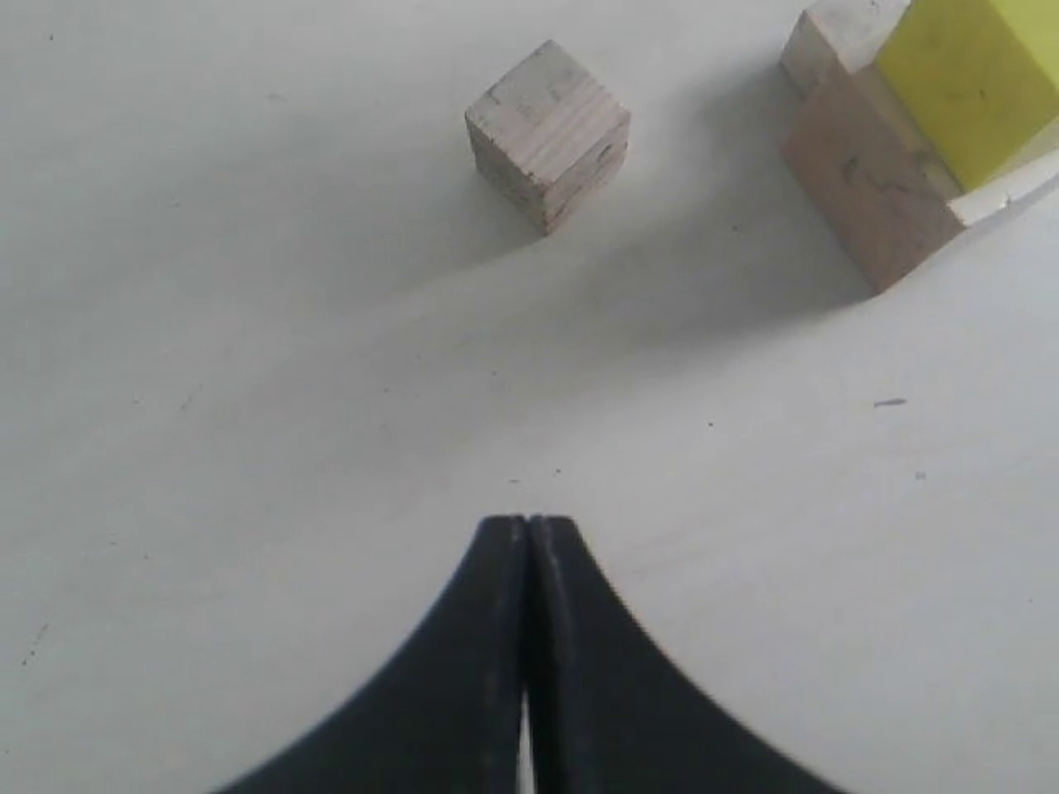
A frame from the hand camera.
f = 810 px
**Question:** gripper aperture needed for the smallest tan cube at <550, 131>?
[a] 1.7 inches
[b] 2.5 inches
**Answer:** [b] 2.5 inches

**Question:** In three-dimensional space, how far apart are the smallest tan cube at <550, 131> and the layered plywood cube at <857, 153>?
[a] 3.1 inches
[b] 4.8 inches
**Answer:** [b] 4.8 inches

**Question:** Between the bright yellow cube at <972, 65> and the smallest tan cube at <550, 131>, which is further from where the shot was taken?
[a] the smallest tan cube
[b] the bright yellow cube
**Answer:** [a] the smallest tan cube

